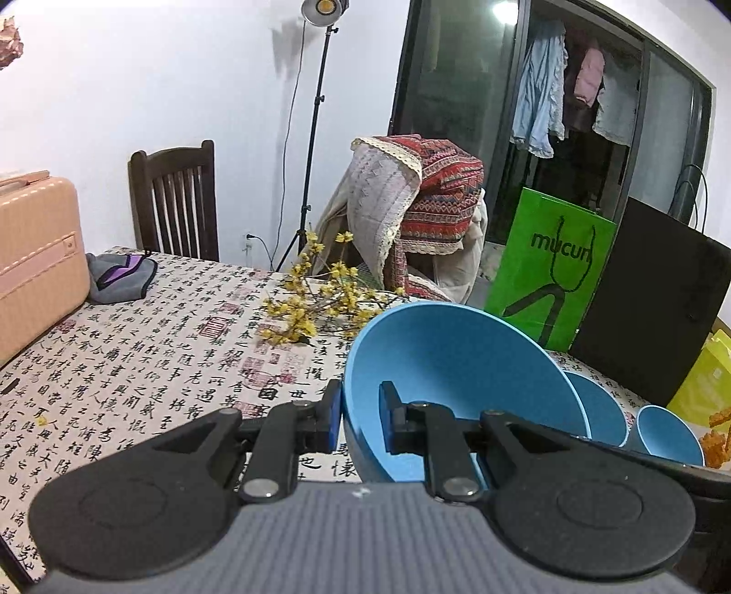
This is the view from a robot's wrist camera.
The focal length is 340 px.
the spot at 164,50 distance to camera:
64 cm.
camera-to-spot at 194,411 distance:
36 cm.
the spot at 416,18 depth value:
143 cm.
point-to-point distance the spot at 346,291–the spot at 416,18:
188 cm.
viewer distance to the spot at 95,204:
61 cm.
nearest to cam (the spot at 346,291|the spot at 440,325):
The spot at 440,325.
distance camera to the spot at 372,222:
101 cm.
